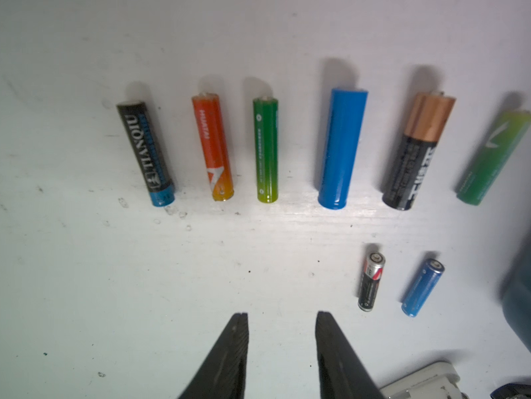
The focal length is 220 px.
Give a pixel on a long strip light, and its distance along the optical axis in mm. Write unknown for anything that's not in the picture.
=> unknown
